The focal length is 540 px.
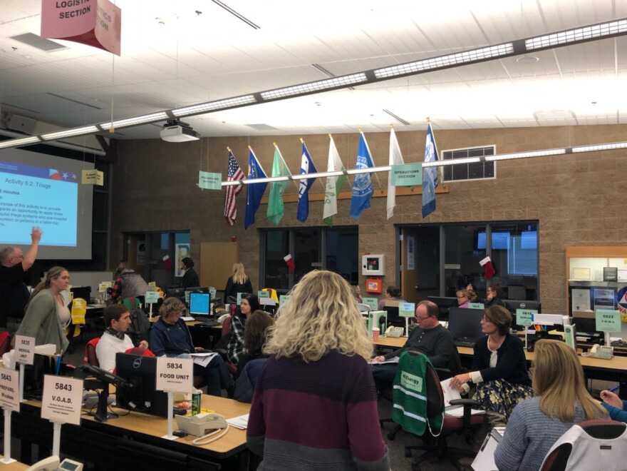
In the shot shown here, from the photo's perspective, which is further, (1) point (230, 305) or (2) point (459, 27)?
(1) point (230, 305)

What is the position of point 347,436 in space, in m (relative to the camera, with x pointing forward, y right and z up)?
(1.83, 0.12, -0.68)

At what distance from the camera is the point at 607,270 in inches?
342

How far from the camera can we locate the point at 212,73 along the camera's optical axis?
23.6ft

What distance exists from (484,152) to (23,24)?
7626 mm

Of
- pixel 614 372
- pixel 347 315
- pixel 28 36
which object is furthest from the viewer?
pixel 28 36

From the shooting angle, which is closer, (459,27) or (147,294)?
(459,27)

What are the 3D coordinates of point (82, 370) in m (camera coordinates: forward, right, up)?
(3.27, -1.41, -0.82)

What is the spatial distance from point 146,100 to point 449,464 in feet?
24.0

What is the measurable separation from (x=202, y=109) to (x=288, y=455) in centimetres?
498

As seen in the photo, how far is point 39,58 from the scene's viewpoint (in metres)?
7.35

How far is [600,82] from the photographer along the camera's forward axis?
635 cm

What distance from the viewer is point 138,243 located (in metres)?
14.7

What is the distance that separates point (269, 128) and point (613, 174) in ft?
20.7

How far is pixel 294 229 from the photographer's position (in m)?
12.3

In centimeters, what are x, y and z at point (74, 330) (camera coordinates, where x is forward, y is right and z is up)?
(826, -368, -147)

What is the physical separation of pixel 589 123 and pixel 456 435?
6.07 m

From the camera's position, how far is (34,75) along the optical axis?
8.22 metres

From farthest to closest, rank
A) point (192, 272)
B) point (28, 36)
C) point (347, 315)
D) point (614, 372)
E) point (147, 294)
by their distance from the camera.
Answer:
point (192, 272), point (147, 294), point (28, 36), point (614, 372), point (347, 315)

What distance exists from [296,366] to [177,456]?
1.34 m

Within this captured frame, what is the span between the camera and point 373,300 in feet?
25.7

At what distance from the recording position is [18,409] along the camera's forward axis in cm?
265

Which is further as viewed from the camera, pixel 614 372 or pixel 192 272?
pixel 192 272
